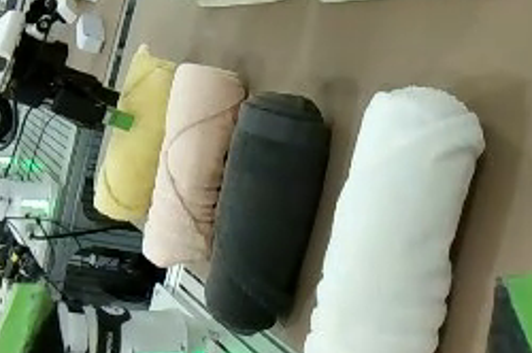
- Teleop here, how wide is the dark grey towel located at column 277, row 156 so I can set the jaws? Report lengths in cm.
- ~7.9 centimeters
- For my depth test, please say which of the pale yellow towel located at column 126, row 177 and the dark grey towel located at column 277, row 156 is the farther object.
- the pale yellow towel
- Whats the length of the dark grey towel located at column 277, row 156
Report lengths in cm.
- ~20.9 centimeters
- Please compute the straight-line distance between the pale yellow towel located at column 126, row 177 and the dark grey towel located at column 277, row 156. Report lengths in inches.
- ~15.5 inches
